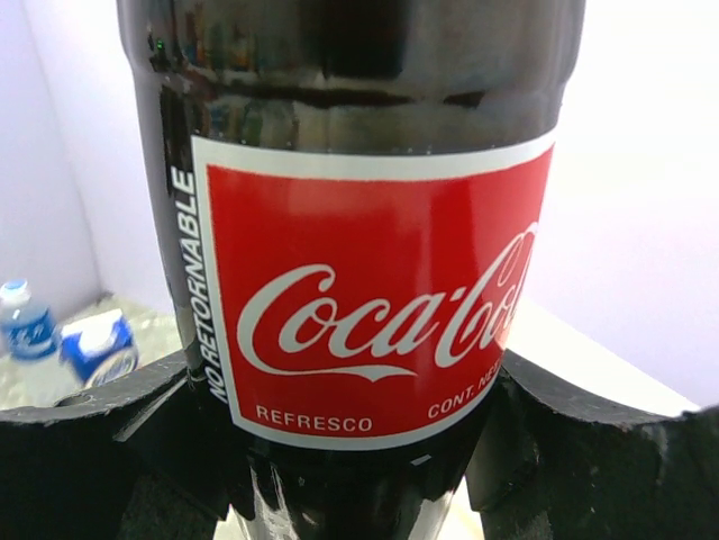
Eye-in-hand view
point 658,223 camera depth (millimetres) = 488
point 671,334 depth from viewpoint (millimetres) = 534
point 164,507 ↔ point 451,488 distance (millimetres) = 56
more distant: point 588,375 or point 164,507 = point 588,375
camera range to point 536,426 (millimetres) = 67
